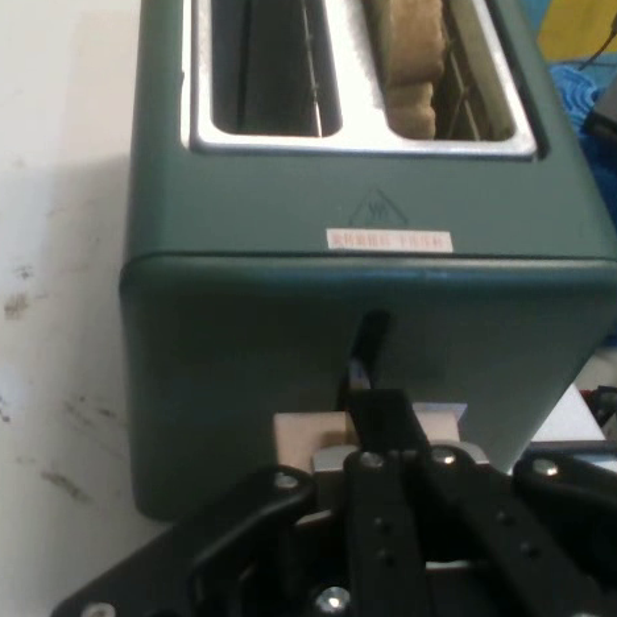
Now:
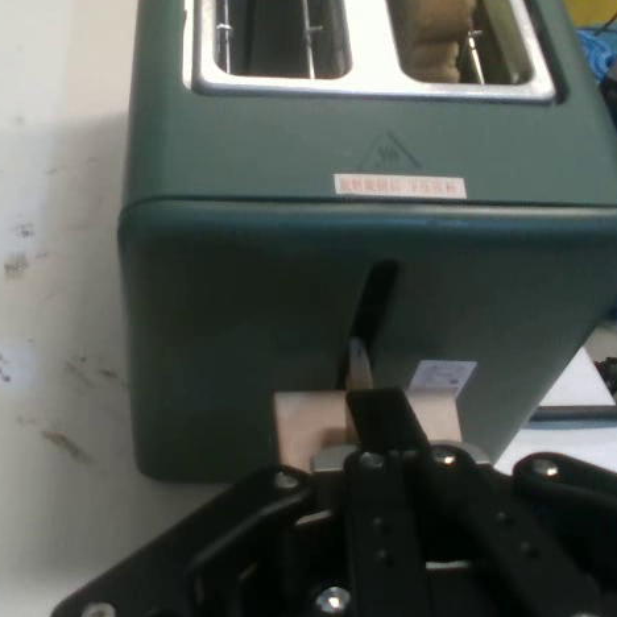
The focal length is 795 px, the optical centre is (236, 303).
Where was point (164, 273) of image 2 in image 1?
[164, 324]
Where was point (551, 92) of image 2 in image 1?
[533, 148]
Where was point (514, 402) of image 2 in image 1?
[504, 443]
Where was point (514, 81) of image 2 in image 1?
[497, 136]
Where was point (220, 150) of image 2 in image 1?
[218, 207]
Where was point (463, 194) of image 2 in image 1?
[450, 248]
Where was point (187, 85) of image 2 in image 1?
[186, 144]
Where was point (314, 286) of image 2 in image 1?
[308, 336]
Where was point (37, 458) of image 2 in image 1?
[37, 498]
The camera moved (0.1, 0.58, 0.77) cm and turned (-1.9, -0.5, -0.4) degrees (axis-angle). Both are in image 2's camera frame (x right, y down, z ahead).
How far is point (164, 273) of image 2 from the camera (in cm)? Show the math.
Same point in image 1: (164, 324)
Lens distortion: small
With the camera's turn undone = (164, 324) rotated by (1.9, 0.5, 0.4) degrees = (171, 297)
Disparity in y = 297 - 273 = 24 px
Pixels from centre = 297 - 303 = -6 px
Depth = (focal length * move down - pixels from centre * move ahead) / disparity = (795 * 0.58 - (-6) * 0.77) / 24 = (461.1 - (-4.62)) / 24 = 465.72 / 24 = 19.4 cm
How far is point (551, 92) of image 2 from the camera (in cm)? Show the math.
Same point in image 1: (533, 148)
Lens distortion: small
With the camera's turn undone = (533, 148) rotated by (1.9, 0.5, 0.4) degrees = (544, 122)
Disparity in y = 122 - 92 = 30 px
Pixels from centre = 122 - 303 = -181 px
Depth = (focal length * move down - pixels from centre * move ahead) / disparity = (795 * 0.58 - (-181) * 0.77) / 30 = (461.1 - (-139.37)) / 30 = 600.47 / 30 = 20.0 cm
